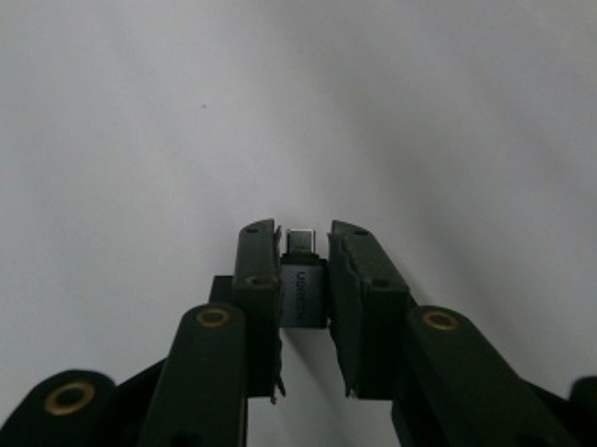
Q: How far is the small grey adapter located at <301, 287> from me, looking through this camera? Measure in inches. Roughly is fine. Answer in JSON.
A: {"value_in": 4}
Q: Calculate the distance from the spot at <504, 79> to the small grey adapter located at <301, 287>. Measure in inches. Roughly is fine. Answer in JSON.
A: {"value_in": 4}
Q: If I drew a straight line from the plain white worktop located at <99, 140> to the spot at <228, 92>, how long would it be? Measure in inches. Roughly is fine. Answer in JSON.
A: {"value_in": 2}
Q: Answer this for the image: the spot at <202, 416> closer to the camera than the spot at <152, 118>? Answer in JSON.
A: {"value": true}
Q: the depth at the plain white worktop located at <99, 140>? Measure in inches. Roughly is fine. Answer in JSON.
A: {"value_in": 5}
